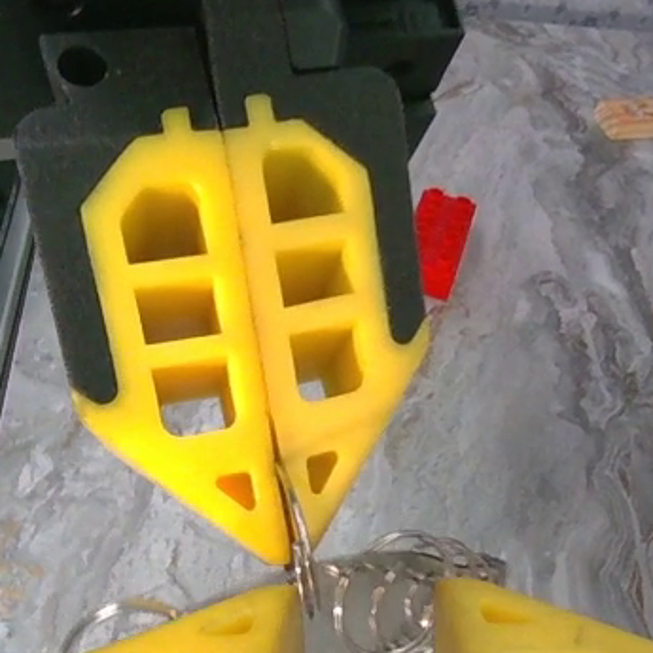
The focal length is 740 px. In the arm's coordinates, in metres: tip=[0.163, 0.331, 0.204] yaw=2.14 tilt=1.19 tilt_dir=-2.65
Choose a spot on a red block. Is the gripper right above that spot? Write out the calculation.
Red block: at (441, 214)
Spot straight below the gripper: below the image
Gap right in the image ≈ 0.071 m
Gap up in the image ≈ 0.287 m
Image right, in the arm's axes = (cos(yaw), sin(yaw)) = (cos(2.14), sin(2.14)) = (-0.539, 0.842)
Image up, in the arm's axes = (-sin(yaw), cos(yaw)) = (-0.842, -0.539)
Move = gap right × image right + gap up × image up = 0.071 × (-0.539, 0.842) + 0.287 × (-0.842, -0.539) = (-0.280, -0.095) m
Target = tip + move = (0.163, 0.331) + (-0.280, -0.095) = (-0.117, 0.236) m
Distance to move = √((-0.280)² + (-0.095)²) = 0.296 m
Lined up (within 0.02 m)? 0.296 ≥ 0.02, so no
